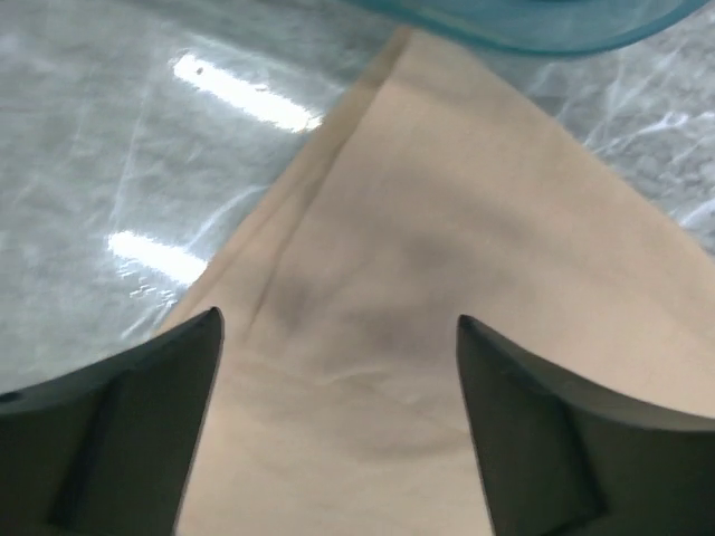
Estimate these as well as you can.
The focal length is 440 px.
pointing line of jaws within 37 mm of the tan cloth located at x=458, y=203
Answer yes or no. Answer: No
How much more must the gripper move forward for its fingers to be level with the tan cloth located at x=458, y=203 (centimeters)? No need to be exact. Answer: 8 cm
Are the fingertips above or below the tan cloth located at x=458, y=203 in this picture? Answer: Below
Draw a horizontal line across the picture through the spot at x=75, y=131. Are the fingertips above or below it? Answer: Below
